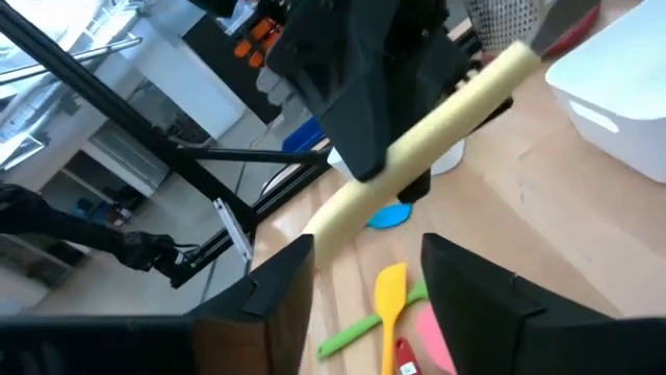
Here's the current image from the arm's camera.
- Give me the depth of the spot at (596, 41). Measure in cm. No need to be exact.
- ~31cm
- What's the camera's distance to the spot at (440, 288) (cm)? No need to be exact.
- ~9cm
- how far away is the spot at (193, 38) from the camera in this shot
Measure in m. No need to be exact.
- ~4.16m
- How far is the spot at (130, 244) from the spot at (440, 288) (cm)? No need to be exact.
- ~88cm
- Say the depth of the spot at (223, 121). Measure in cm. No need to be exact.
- ~503cm
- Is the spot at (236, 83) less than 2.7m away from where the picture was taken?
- No
